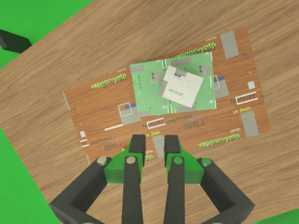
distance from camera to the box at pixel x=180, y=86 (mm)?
262 mm
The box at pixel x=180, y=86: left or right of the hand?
Right
